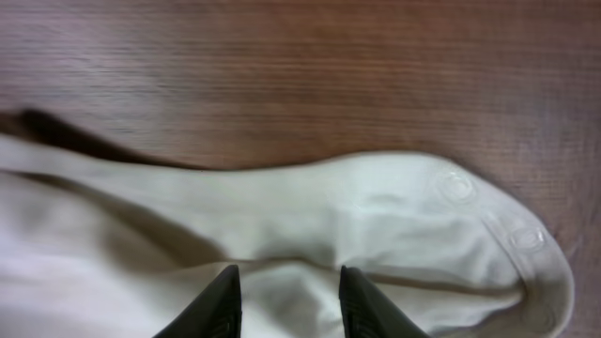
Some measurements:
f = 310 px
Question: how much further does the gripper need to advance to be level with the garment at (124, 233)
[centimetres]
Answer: 1.9 centimeters

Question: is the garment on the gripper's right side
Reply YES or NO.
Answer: NO

